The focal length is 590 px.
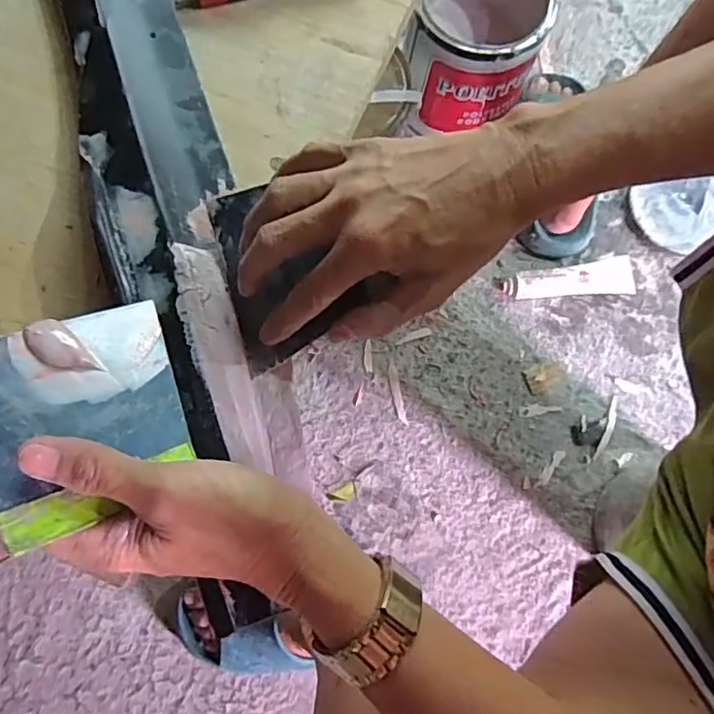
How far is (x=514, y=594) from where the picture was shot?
741 millimetres

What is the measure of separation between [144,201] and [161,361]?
137 mm

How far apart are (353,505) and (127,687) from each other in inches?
13.88

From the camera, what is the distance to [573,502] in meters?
0.772

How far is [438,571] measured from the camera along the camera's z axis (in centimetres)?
74.0

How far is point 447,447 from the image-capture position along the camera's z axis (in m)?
0.782

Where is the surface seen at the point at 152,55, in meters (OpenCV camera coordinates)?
(-0.140, -0.205, 0.403)

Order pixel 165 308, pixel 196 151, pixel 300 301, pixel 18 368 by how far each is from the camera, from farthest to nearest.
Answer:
1. pixel 196 151
2. pixel 165 308
3. pixel 300 301
4. pixel 18 368

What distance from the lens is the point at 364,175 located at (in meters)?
0.300

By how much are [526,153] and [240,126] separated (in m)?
0.209

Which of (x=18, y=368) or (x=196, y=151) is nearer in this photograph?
(x=18, y=368)

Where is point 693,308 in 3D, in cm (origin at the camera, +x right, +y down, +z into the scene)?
(27.4, -3.8, 52.2)

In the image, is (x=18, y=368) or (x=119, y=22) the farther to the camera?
(x=119, y=22)

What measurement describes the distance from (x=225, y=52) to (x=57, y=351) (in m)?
0.275

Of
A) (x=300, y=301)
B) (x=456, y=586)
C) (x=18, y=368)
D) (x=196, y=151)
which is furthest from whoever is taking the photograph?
(x=456, y=586)

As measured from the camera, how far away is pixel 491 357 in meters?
0.812

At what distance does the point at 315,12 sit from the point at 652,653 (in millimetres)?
493

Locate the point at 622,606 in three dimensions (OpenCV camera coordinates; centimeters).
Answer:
(18.3, 17.5, 42.3)

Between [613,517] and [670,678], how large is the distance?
1.313 ft

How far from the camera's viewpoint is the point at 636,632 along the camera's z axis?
1.307ft

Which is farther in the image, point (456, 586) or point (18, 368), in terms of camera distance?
point (456, 586)

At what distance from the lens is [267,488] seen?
0.775ft

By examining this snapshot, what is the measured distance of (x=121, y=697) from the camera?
66.7cm
